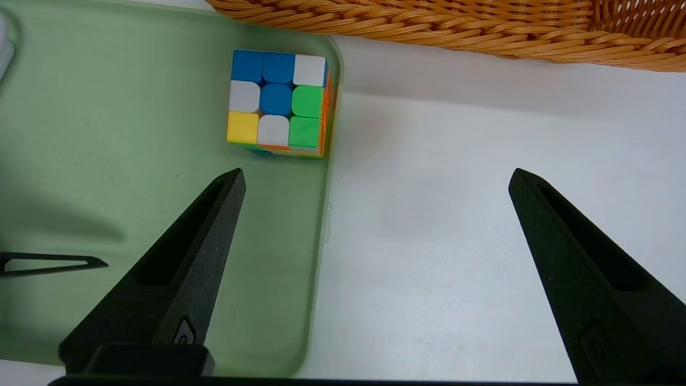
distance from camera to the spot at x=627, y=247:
27.4cm.
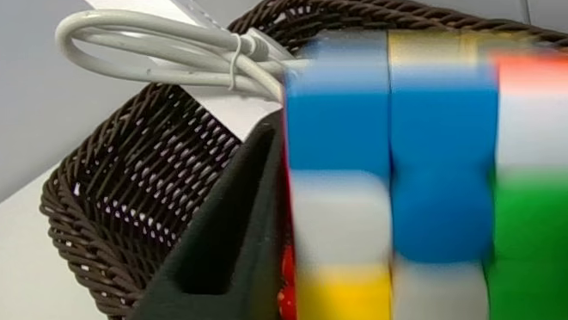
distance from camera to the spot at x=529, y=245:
10.5cm.
